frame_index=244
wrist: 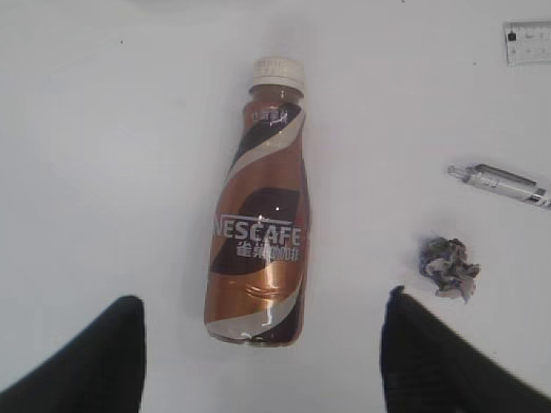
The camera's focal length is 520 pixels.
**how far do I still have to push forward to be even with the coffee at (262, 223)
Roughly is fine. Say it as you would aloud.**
Six inches

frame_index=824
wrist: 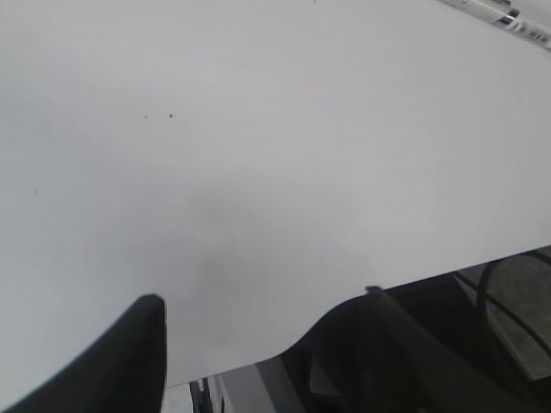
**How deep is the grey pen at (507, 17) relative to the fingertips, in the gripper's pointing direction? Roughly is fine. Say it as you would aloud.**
Eight inches

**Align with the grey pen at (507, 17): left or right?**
Right

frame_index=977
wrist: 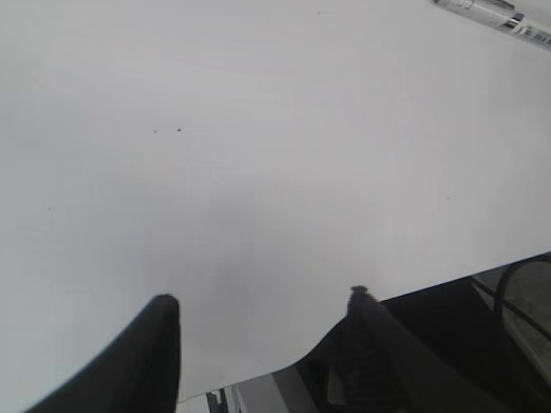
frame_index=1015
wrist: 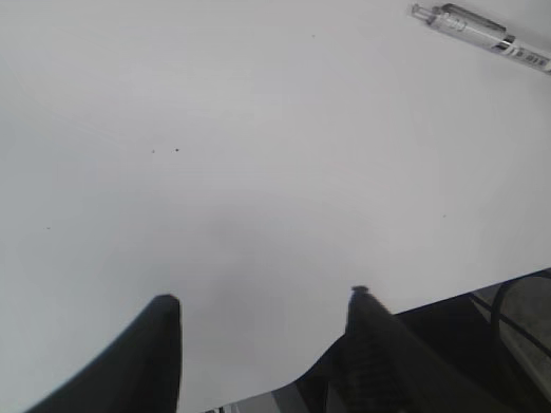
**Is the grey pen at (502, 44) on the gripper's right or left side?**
Right

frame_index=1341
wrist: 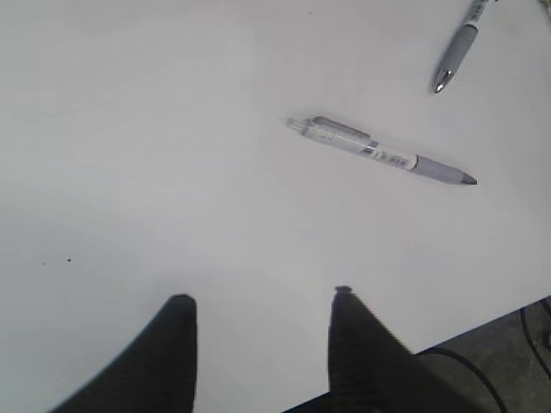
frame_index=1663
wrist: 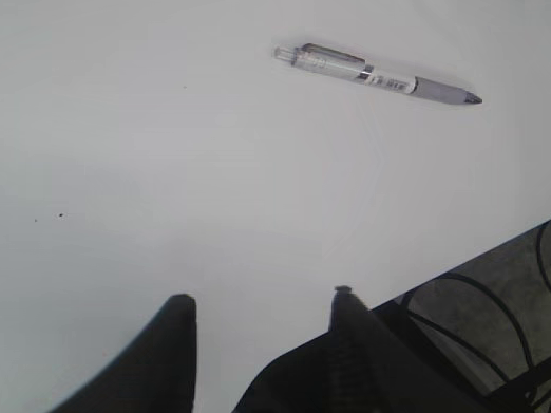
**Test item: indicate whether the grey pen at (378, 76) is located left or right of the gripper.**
Right

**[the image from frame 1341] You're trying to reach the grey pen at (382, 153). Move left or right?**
Right

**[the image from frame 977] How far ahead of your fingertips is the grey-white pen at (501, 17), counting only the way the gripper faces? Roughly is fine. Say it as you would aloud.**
Eight inches

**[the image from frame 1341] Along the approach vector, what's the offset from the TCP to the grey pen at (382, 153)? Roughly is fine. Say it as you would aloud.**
Nine inches

